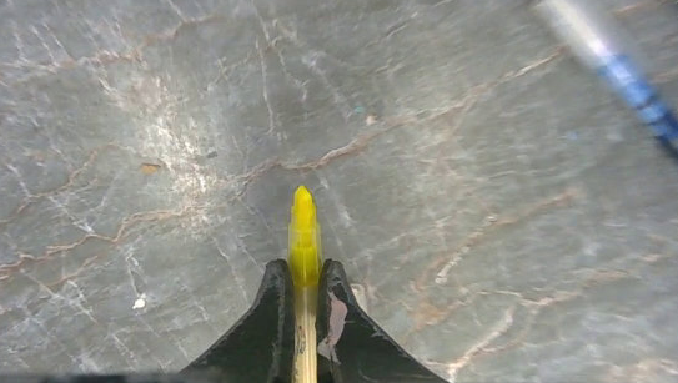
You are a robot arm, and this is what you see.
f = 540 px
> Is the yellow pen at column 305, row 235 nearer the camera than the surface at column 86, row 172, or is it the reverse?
the yellow pen at column 305, row 235
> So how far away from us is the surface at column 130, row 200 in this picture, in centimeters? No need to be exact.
18 centimeters
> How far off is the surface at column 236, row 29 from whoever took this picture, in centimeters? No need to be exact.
17 centimeters
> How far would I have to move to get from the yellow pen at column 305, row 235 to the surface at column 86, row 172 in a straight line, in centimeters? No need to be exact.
9 centimeters
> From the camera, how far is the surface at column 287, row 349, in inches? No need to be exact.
3 inches
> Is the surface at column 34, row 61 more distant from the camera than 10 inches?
no
